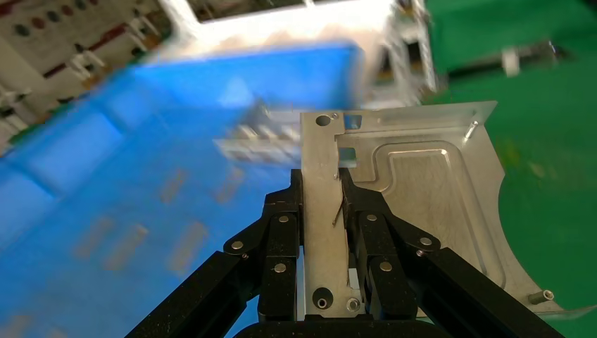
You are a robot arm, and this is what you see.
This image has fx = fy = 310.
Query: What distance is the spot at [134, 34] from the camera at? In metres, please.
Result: It's 3.301 m away.
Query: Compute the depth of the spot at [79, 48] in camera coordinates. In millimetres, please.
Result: Somewhere near 2898 mm.
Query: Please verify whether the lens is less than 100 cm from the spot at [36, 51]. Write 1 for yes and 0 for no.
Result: 0
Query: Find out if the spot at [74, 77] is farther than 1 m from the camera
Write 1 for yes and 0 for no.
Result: 1
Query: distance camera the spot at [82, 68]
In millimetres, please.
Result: Somewhere near 2908 mm.
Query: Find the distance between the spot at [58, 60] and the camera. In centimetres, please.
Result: Around 277.7 cm.
